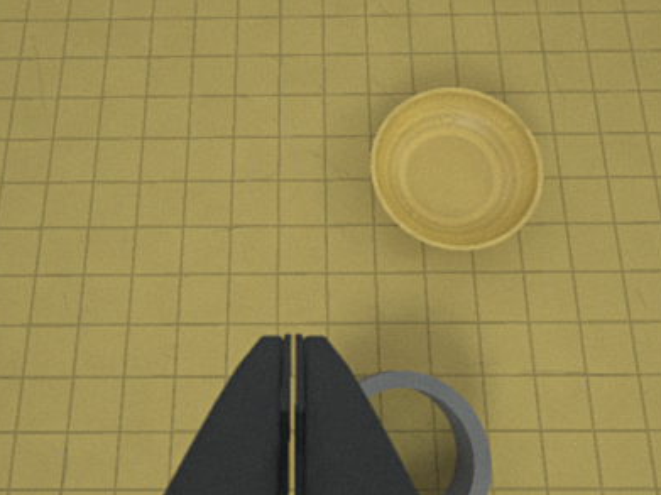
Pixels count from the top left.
Measured sideways from the fingers, the position of the roll of tape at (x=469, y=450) is 3.9 inches right.
Depth aside, aligning with the bowl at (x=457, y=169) needs a move of 4.5 inches right and 0.2 inches up.
The gap from the gripper tips to the spot at (x=115, y=325) is around 12.9 inches.
The forward offset of the bowl from the gripper's fingertips along the gripper's pointing direction is 12.7 inches.
In the pointing direction, the distance still to close between the jaws and the roll of tape is 8.6 inches.
